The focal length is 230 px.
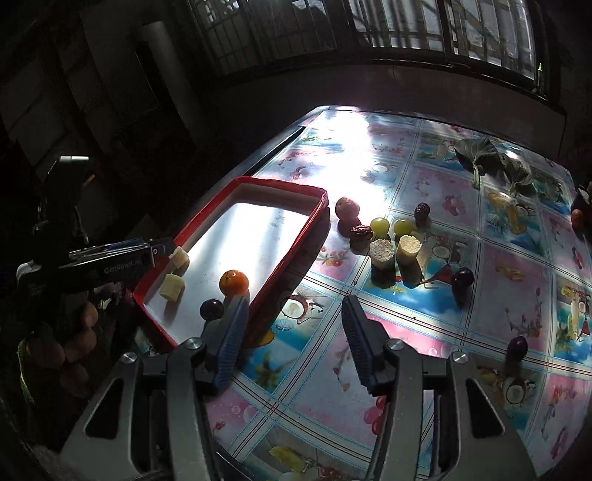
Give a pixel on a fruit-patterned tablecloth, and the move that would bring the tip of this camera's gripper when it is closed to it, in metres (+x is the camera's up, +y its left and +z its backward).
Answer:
[481,314], offset (-0.043, -0.211, -0.053)

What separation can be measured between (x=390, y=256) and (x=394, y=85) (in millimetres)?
1205

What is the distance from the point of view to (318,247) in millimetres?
307

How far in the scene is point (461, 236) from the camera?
25.2 cm

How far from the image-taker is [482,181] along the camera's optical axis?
0.995 feet

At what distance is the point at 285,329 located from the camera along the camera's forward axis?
0.241 meters

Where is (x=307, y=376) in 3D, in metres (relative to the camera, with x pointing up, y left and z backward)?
(-0.133, -0.014, -0.202)

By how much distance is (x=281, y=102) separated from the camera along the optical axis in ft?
4.560

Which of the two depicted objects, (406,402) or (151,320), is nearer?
(406,402)

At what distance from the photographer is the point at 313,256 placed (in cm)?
29.8

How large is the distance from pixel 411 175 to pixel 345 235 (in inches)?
7.26

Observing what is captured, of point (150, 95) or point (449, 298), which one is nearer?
point (449, 298)

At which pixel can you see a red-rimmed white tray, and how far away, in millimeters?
[292, 251], 279 millimeters

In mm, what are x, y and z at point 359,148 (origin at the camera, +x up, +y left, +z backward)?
(209, -144, -451)

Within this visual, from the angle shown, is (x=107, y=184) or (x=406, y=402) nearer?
(x=406, y=402)

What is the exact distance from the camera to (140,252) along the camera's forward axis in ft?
0.813

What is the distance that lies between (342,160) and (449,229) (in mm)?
257

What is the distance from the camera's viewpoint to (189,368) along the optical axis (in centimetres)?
6.3

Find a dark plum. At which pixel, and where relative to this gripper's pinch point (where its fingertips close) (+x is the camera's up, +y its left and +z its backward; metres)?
[211, 309], offset (-0.042, 0.098, -0.122)

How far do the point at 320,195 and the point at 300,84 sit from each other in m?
1.300
